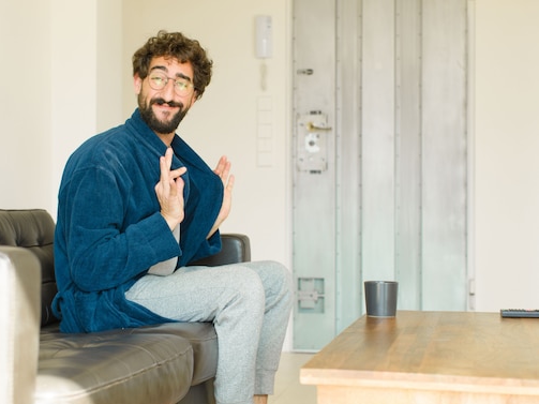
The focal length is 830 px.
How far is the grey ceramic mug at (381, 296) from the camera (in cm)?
250.4
